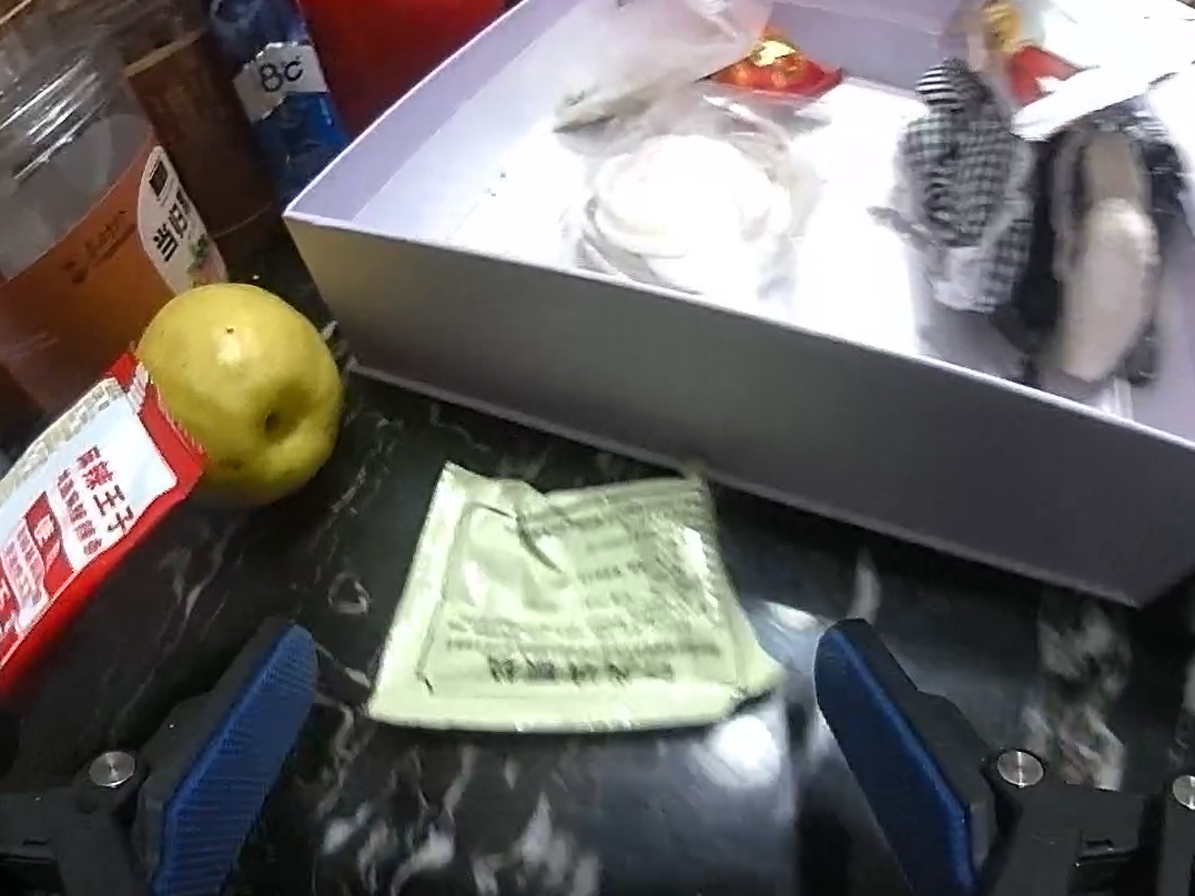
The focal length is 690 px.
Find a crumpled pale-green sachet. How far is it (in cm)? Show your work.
Location: (570, 607)
Opposite edges: (402, 595), (745, 614)
Size in pixels = √((745 − 402)² + (614 − 595)²) = 344 px
Physical size ≈ 7.1 cm
Depth = focal length × physical size ÷ size in pixels = 690 × 7.1 ÷ 344 = 14.2 cm
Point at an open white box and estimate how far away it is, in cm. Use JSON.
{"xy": [803, 385], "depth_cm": 11.7}
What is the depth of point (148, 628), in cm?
15.0
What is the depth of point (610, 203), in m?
0.18
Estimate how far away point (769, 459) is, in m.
0.14
